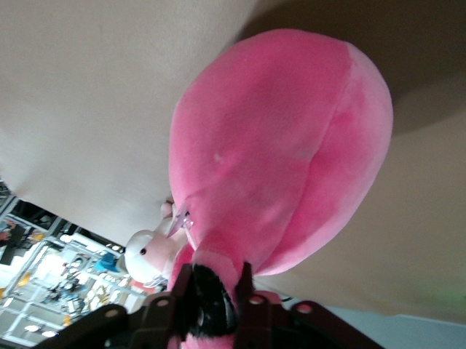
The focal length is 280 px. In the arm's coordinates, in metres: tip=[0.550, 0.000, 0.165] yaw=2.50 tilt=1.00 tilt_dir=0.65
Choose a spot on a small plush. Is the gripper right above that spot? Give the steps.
Small plush: pixel (280, 134)
Spot straight below the gripper: (294, 87)
Gap right in the picture ≈ 0.011 m (as if seen from straight overhead; perspective puts the point's pixel left of the landing spot)
Gap up in the picture ≈ 0.066 m (as if seen from straight overhead; perspective puts the point's pixel below the landing spot)
Picture right, in the arm's axes = (cos(yaw), sin(yaw)) = (cos(2.50), sin(2.50)) = (-0.801, 0.598)
Picture up, in the arm's axes = (-sin(yaw), cos(yaw)) = (-0.598, -0.801)
Move = gap right × picture right + gap up × picture up = 0.011 × (-0.801, 0.598) + 0.066 × (-0.598, -0.801) = (-0.048, -0.046) m
New position = tip + move = (0.550, 0.000) + (-0.048, -0.046) = (0.502, -0.046) m
Distance to move = √((-0.048)² + (-0.046)²) = 0.066 m
Lined up (within 0.02 m)? 0.066 ≥ 0.02, so no
